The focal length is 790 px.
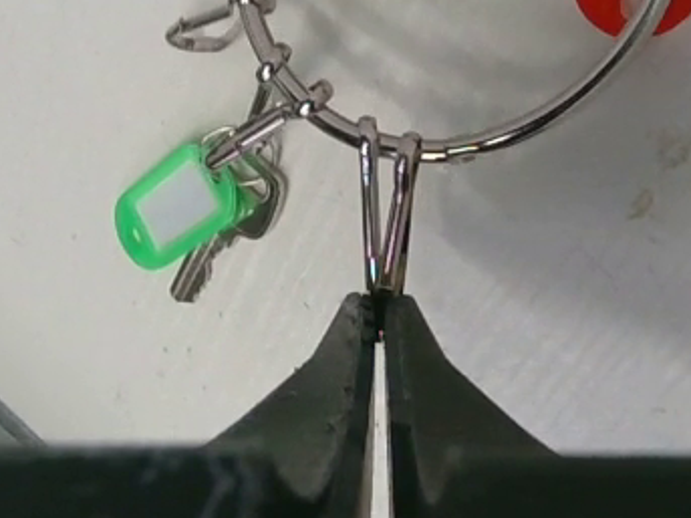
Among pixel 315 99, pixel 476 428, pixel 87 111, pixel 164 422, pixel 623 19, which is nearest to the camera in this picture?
pixel 476 428

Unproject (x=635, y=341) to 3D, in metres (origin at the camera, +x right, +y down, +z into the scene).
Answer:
(0.060, 0.017, 0.159)

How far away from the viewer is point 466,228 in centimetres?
16.8

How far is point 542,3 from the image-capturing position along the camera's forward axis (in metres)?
0.14

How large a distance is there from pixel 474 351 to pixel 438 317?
0.037ft

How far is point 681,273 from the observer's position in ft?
0.49

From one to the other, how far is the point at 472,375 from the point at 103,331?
11.6cm

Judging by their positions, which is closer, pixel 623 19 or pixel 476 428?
pixel 476 428

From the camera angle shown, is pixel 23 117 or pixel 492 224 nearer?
pixel 492 224

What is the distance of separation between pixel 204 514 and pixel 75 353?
22.8cm

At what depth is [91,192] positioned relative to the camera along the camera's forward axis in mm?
220

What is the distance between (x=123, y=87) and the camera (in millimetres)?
201

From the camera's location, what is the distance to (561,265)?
6.32 inches

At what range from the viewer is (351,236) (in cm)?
18.3

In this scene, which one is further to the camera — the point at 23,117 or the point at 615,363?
the point at 23,117

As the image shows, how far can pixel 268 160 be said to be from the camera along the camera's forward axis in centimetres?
18.7

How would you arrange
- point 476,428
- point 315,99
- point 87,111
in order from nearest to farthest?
point 476,428 → point 315,99 → point 87,111

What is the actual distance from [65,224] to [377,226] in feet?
0.38

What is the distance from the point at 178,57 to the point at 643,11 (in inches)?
4.37

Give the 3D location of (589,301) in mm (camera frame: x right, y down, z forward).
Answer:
(51, 9, 161)

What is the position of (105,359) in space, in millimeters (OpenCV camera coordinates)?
(-72, 30, 242)

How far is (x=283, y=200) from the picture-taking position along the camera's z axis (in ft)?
0.62

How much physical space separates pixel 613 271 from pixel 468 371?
4.3 cm
